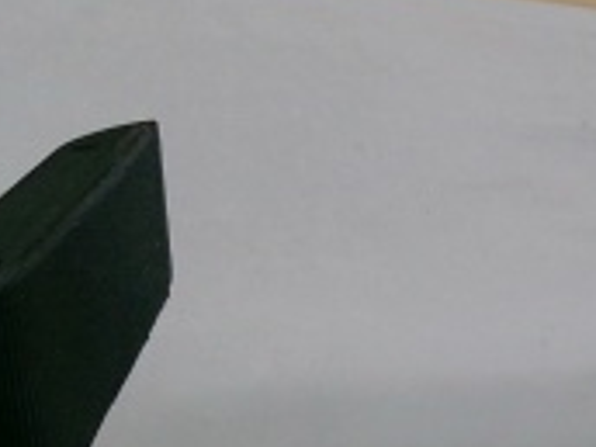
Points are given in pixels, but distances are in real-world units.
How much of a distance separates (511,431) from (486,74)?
0.191 m

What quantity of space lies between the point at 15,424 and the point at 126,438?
0.142m

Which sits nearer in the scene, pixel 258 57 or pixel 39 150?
pixel 39 150

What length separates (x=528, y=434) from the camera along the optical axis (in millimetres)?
232

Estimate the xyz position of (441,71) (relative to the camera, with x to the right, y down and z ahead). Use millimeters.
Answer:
(70, -74, 354)

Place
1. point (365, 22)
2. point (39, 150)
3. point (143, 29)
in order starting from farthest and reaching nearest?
point (365, 22), point (143, 29), point (39, 150)

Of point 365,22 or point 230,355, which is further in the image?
point 365,22

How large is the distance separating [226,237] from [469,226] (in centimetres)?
9.4

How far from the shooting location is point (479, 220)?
0.291 meters

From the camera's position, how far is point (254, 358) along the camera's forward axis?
23.2 cm

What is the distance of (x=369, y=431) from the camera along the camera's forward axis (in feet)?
0.731

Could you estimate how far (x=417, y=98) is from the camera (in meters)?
0.336

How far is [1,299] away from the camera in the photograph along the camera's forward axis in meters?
0.069

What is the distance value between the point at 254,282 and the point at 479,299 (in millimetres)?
80

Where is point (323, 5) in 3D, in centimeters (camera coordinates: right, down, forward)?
(1.3, -10.9, 37.1)

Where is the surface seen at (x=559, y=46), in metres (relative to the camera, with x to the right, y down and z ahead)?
(0.144, -0.097, 0.393)

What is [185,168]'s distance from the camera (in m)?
0.278

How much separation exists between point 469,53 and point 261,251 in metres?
0.176

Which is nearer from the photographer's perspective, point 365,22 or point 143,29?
point 143,29

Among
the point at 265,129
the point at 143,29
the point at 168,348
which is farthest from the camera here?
the point at 143,29

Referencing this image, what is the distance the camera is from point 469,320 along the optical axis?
10.13 inches

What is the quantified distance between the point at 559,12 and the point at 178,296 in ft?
0.985

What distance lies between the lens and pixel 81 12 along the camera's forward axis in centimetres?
32.7
